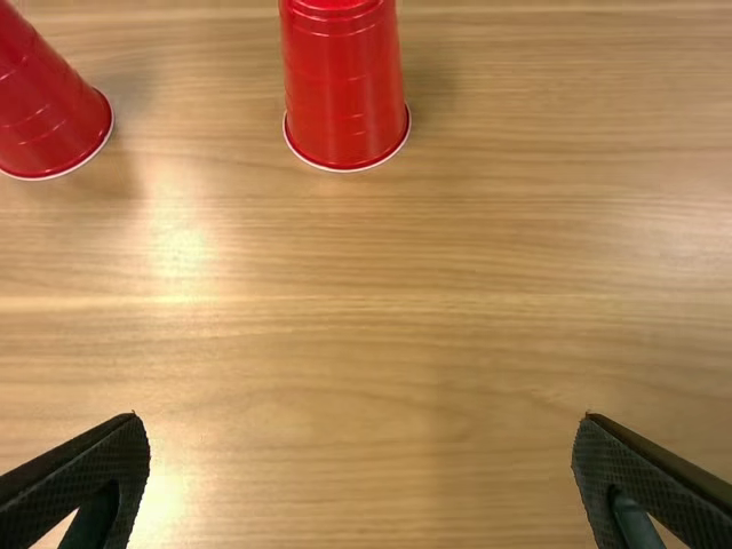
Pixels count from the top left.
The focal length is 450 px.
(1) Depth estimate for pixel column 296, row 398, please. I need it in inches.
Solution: 10.3 in
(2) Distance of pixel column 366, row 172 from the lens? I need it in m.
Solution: 0.323 m
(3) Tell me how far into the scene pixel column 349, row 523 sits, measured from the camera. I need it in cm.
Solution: 23.5 cm
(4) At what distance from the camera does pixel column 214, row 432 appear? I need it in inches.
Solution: 10.0 in
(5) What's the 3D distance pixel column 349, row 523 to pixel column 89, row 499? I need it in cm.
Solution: 18.8 cm
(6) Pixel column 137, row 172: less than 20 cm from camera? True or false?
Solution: false
